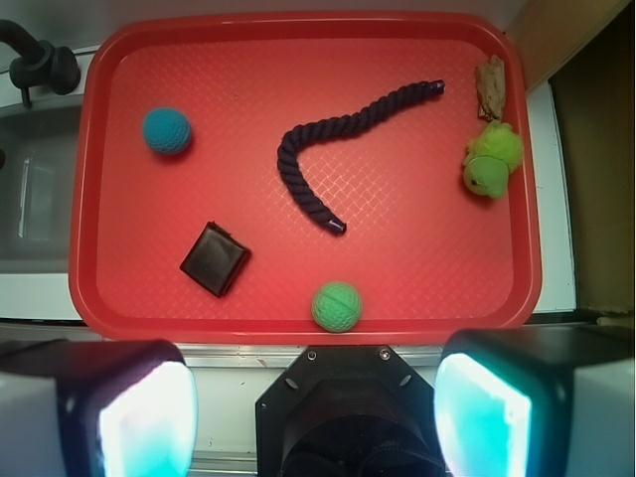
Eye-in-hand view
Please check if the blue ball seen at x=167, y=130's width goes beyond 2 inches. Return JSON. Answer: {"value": false}
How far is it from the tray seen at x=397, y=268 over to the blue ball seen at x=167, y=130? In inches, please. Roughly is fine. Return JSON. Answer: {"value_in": 9}
